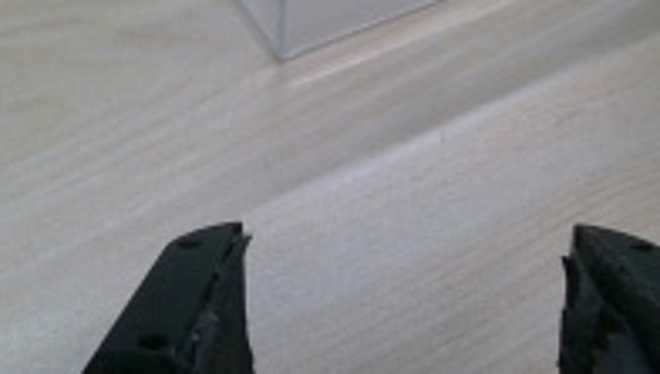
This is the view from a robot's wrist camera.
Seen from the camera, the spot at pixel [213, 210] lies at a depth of 15.8 centimetres.
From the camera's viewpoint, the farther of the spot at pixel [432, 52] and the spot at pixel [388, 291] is the spot at pixel [432, 52].
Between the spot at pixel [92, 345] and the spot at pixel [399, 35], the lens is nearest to the spot at pixel [92, 345].
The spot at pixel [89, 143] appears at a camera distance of 16.5 centimetres.
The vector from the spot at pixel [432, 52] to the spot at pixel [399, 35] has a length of 1.0 centimetres.
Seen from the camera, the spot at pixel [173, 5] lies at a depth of 19.0 centimetres.
